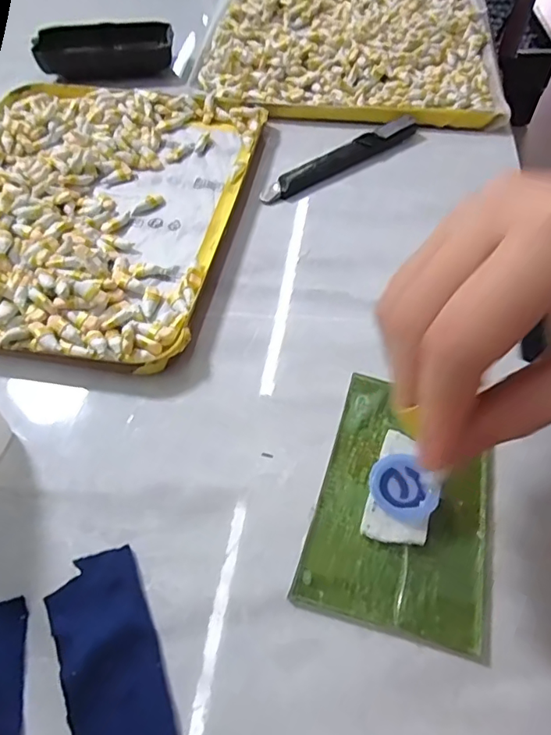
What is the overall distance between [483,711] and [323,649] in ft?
0.185

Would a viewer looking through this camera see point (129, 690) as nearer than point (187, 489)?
Yes

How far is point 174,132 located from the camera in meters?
0.367

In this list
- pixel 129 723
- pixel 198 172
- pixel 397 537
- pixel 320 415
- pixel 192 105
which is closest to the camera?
pixel 129 723

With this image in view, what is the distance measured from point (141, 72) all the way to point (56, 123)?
0.101m

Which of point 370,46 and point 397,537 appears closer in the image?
point 397,537

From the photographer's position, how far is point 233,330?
26.4 centimetres

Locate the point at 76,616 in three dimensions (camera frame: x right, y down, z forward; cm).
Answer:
(-7.3, 9.1, 18.2)

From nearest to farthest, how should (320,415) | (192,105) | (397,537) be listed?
(397,537) < (320,415) < (192,105)

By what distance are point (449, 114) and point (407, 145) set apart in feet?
0.138

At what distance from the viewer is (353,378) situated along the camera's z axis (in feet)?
0.787

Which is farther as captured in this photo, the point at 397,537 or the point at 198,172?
the point at 198,172

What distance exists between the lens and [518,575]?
19.2cm

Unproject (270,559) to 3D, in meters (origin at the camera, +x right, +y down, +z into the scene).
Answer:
(-0.002, 0.075, 0.197)

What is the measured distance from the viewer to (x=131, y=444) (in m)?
0.225

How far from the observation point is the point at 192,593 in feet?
0.626

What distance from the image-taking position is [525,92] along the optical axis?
4.982 ft

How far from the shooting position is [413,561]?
192 millimetres

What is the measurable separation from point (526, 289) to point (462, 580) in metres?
0.117

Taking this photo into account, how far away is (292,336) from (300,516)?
3.74 inches

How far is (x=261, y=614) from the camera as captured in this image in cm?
18.6

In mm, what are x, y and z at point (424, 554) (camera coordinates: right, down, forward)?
(57, 72, 193)
